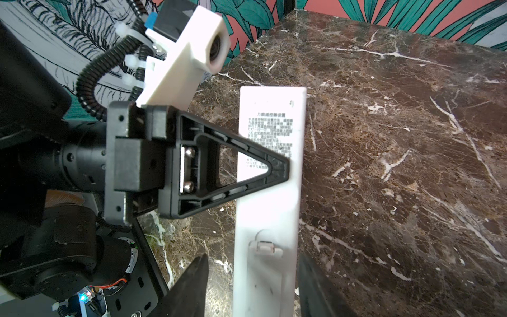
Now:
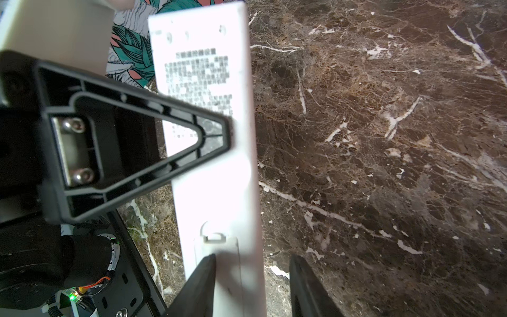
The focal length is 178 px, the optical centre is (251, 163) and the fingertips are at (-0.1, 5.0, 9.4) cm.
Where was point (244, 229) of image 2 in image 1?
[288, 240]
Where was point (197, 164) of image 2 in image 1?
[264, 188]
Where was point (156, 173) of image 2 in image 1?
[236, 191]
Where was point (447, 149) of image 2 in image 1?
[431, 194]
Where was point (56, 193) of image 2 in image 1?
[172, 196]
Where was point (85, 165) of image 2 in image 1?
[189, 179]
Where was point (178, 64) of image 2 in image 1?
[258, 119]
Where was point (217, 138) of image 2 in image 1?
[280, 171]
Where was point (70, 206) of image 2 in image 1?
[179, 206]
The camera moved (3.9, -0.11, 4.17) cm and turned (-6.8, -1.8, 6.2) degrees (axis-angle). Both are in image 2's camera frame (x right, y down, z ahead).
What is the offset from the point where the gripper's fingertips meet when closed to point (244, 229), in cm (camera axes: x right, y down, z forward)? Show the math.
Same point in image 1: (288, 240)
Lens distortion: small
With the camera's turn undone = (288, 240) rotated by (6.8, 1.8, -6.2) degrees = (299, 212)
Parallax in x = 299 - 244 = 55 px
Pixels from centre = 299 - 251 = 48 px
Depth = (focal length × move right - pixels from centre × move ahead) / parallax = (178 × 3.9 - 48 × 4.17) / 55 = (694.2 - 200.16) / 55 = 494.04 / 55 = 9.0 cm
Right of the camera ≈ -0.3 cm
Down from the camera ≈ 3.1 cm
Offset = (right, down, depth) - fingertips = (-0.3, 3.1, 9.0) - (-0.1, 5.0, 9.4) = (-0.2, -1.9, -0.4) cm
Would closing now pinch that exact spot? no
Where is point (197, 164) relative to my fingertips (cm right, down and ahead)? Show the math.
Same point in image 1: (264, 188)
Lens distortion: small
With the camera's turn undone = (264, 188) rotated by (6.8, 1.8, -6.2) degrees = (271, 165)
Parallax in x = 271 - 197 = 74 px
Pixels from centre = 271 - 251 = 20 px
Depth = (focal length × move right - pixels from centre × move ahead) / parallax = (178 × 3.9 - 20 × 4.17) / 74 = (694.2 - 83.4) / 74 = 610.8 / 74 = 8.3 cm
Right of the camera = (x - centre x) × depth / focal length = (197 - 251) × 8.3 / 178 = -2.5 cm
Down from the camera = (y - centre y) × depth / focal length = (164 - 163) × 8.3 / 178 = 0.0 cm
Offset = (right, down, depth) - fingertips = (-2.5, 0.0, 8.3) - (-0.1, 5.0, 9.4) = (-2.4, -5.0, -1.1) cm
Would closing now pinch that exact spot? no
